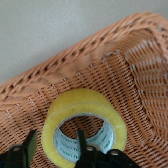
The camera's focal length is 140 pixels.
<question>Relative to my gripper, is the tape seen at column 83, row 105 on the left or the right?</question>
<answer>right</answer>
